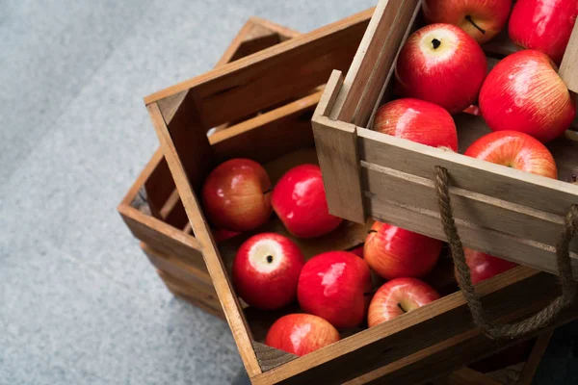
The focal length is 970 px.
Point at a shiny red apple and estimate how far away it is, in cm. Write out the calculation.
Position in the image: (527, 96)
Edges: (488, 74), (571, 122)
Apparent size = √((571 - 488)² + (122 - 74)²) = 96 px
Real size ≈ 7.9 cm
Depth = focal length · real size / apparent size = 970 · 7.9 / 96 = 79.8 cm
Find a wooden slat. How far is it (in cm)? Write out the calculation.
Position in the image: (207, 243)
Edges: (153, 103), (255, 374)
Apparent size = √((255 - 153)² + (374 - 103)²) = 290 px
Real size ≈ 25.3 cm
Depth = focal length · real size / apparent size = 970 · 25.3 / 290 = 84.6 cm
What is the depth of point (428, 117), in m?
0.794
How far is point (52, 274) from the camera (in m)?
1.263
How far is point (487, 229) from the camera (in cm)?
75.8
